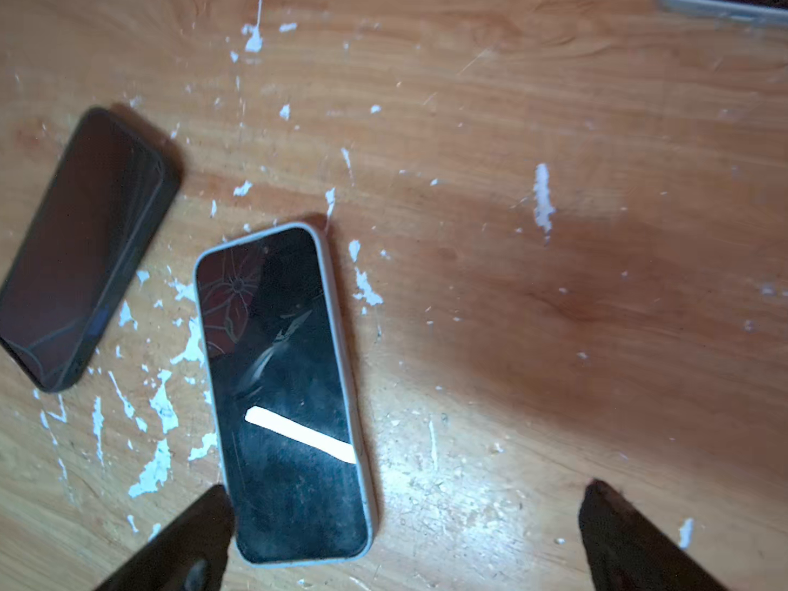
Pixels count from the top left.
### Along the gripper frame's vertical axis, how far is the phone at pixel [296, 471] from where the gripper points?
0.062 metres down

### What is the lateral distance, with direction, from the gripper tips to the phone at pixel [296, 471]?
0.052 metres to the left

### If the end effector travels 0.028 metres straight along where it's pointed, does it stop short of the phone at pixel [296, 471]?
yes

